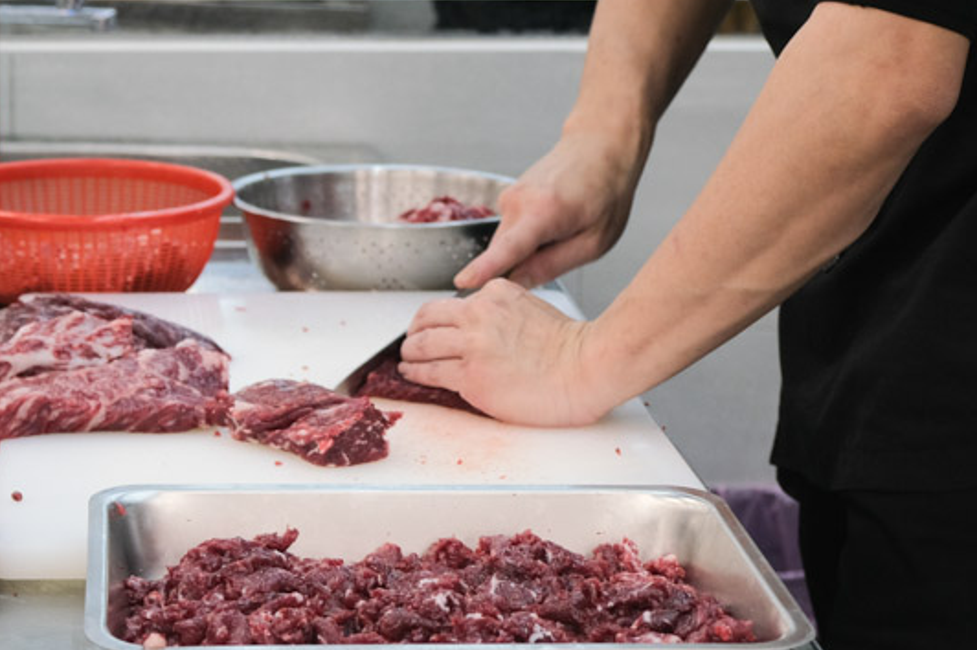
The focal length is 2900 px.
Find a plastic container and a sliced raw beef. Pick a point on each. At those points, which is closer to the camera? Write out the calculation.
Plastic container: at (79, 223), depth ≈ 246.1 cm
Sliced raw beef: at (423, 597), depth ≈ 178.1 cm
Depths: 178.1 < 246.1
Answer: sliced raw beef
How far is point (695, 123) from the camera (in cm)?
347.7
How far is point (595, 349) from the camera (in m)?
2.15
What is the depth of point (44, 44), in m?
3.52
